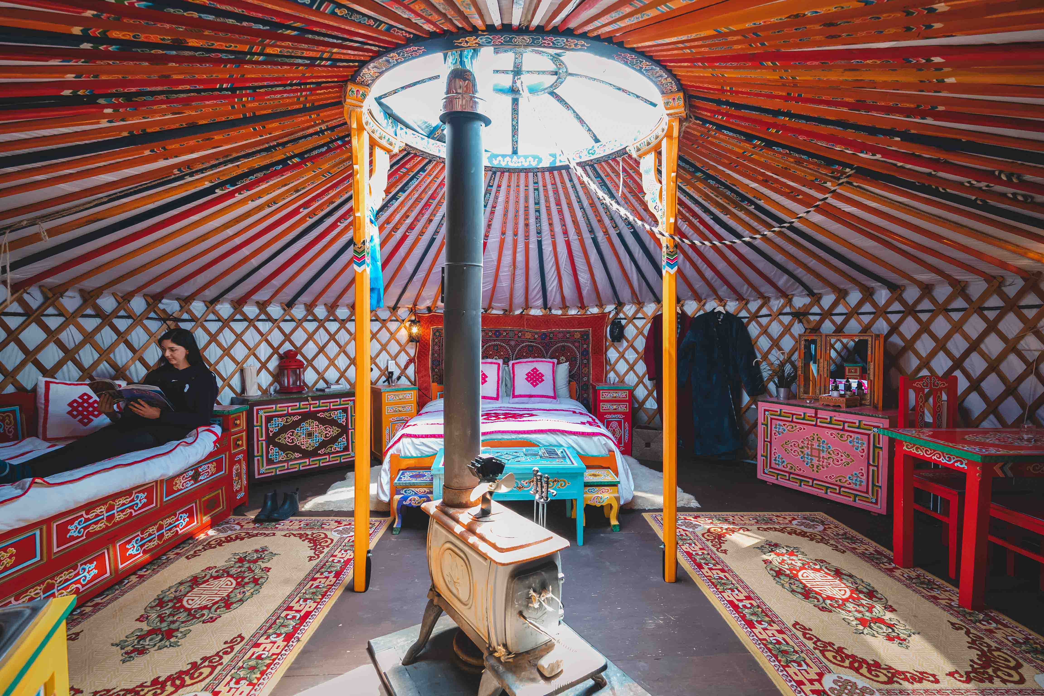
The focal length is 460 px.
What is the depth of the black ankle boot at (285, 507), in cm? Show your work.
Edges: (297, 489), (278, 521)
Real size ≈ 25.8 cm
Size in the image = sqrt((297 - 278)^2 + (521 - 489)^2) = 37 px
Depth = focal length * real size / size in the image = 460 * 25.8 / 37 = 320.8 cm
